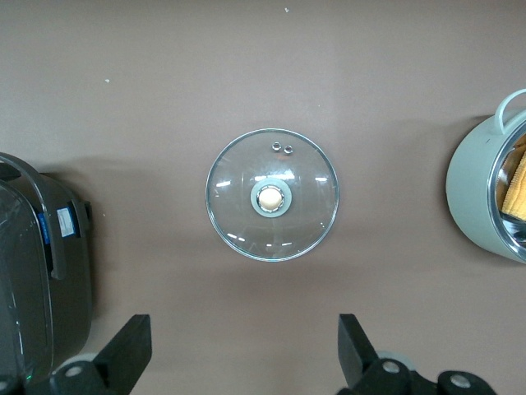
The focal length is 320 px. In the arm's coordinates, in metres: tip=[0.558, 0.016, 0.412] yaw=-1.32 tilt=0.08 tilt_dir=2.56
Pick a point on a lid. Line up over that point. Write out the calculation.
Lid: pixel (272, 195)
Where the gripper would land: (272, 207)
Error right in the image ≈ 0.000 m
Error up in the image ≈ 0.021 m
Image right, in the arm's axes = (cos(yaw), sin(yaw)) = (cos(-1.32), sin(-1.32)) = (0.248, -0.969)
Image up, in the arm's axes = (-sin(yaw), cos(yaw)) = (0.969, 0.248)
Move = error right × image right + error up × image up = 0.000 × (0.248, -0.969) + 0.021 × (0.969, 0.248) = (0.020, 0.005) m
Goal = tip + move = (0.558, 0.016) + (0.020, 0.005) = (0.578, 0.021) m
Length of the move = √(0.020² + 0.005²) = 0.021 m
Already lined up (within 0.02 m)? 0.021 ≥ 0.02, so no
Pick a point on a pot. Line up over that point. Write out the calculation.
Pot: pixel (482, 193)
Where the gripper would land: (272, 207)
Error right in the image ≈ 0.300 m
Error up in the image ≈ 0.025 m
Image right, in the arm's axes = (cos(yaw), sin(yaw)) = (cos(-1.32), sin(-1.32)) = (0.248, -0.969)
Image up, in the arm's axes = (-sin(yaw), cos(yaw)) = (0.969, 0.248)
Move = error right × image right + error up × image up = 0.300 × (0.248, -0.969) + 0.025 × (0.969, 0.248) = (0.099, -0.284) m
Goal = tip + move = (0.558, 0.016) + (0.099, -0.284) = (0.657, -0.268) m
Length of the move = √(0.099² + (-0.284)²) = 0.301 m
Already lined up (within 0.02 m)? 0.301 ≥ 0.02, so no
